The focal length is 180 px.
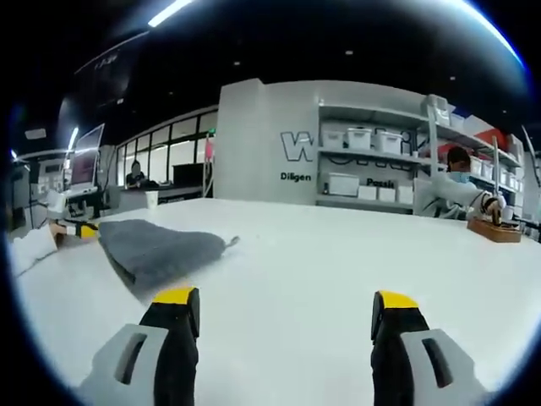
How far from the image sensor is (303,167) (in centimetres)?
260.4

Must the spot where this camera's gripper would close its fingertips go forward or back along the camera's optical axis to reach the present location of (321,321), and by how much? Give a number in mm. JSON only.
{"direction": "forward", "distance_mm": 33}

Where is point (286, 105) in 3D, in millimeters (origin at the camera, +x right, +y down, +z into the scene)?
(92, -1685, 2495)

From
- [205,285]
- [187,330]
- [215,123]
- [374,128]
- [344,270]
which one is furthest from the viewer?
[215,123]

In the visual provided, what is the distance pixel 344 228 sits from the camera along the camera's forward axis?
540mm

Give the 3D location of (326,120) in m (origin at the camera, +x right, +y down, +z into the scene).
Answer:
(0.680, -1.335, 2.335)

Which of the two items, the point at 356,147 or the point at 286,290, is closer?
the point at 286,290

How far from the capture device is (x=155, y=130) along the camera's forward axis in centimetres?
391.3

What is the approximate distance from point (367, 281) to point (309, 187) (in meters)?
2.458

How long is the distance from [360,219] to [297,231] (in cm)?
33.5

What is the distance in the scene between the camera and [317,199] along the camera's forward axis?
6.749 feet

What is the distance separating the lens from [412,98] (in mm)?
1911

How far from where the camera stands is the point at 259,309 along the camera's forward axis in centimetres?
17.8

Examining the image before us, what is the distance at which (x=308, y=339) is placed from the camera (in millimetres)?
136

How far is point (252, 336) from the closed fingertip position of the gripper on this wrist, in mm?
73

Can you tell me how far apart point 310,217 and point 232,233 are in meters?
0.333

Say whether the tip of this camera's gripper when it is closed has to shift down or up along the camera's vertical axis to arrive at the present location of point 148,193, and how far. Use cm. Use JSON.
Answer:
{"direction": "up", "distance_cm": 14.4}

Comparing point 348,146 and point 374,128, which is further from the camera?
point 374,128

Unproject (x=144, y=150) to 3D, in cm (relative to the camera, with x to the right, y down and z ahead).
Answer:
(-418.5, -189.6, 413.7)

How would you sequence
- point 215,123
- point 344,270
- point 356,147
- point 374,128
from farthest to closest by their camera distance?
point 215,123 > point 374,128 > point 356,147 > point 344,270

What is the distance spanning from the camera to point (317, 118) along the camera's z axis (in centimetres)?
183.1

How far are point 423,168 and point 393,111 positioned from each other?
3.518 ft

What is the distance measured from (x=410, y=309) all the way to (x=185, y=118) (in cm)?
486.5

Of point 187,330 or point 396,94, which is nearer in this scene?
point 187,330

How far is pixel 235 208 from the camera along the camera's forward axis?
815 millimetres

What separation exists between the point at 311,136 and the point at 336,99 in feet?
2.484

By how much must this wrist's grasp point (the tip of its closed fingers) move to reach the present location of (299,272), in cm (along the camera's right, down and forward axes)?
(1.9, 4.1, 14.2)
